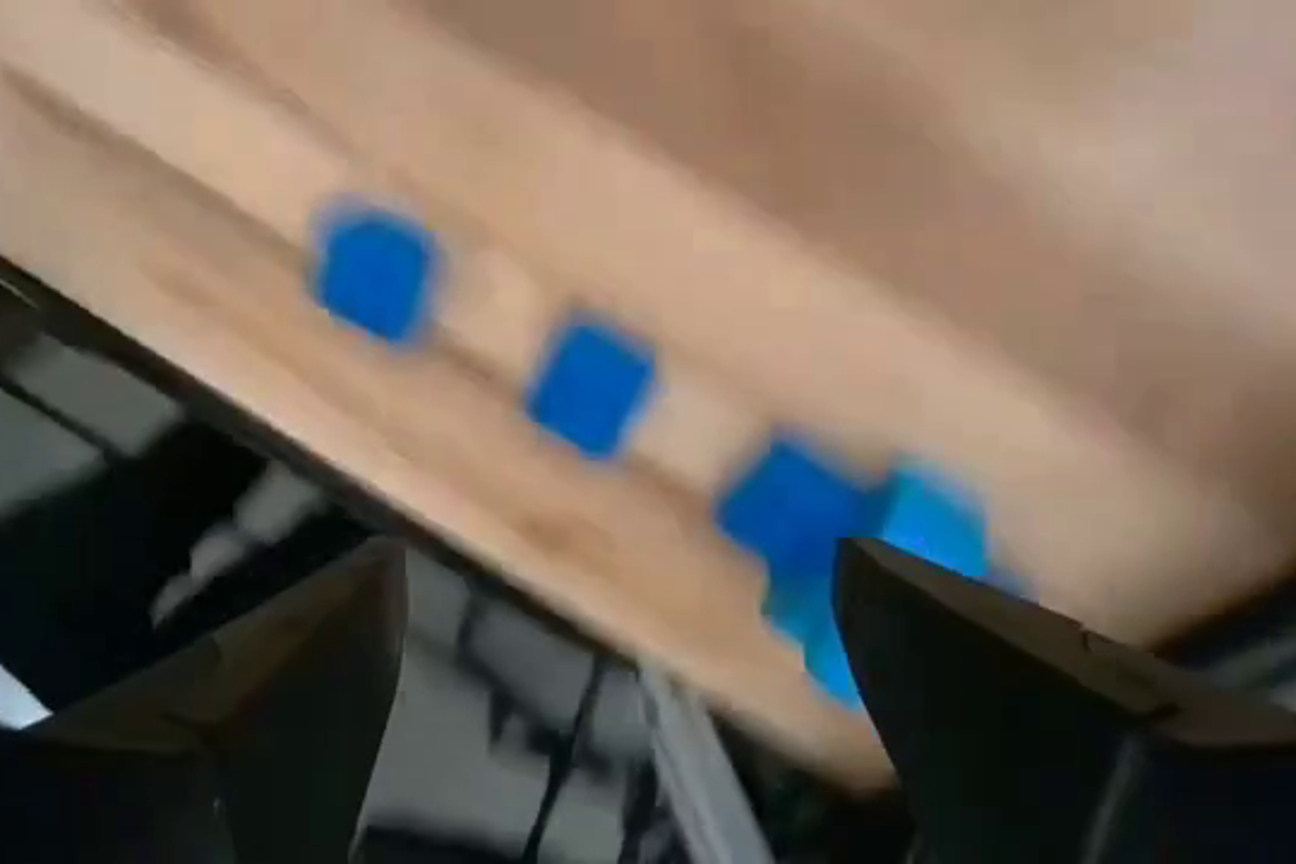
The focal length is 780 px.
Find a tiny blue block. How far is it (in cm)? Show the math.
Pixel: (378, 248)
Endpoints: (367, 330), (384, 211)
Size in the image = √((384 − 367)² + (330 − 211)²) = 120 px
Physical size ≈ 3.9 cm
Depth = focal length × physical size / size in the image = 780 × 3.9 / 120 = 25.4 cm
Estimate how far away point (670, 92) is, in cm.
19.0
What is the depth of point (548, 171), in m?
0.214
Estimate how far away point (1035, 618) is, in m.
0.079
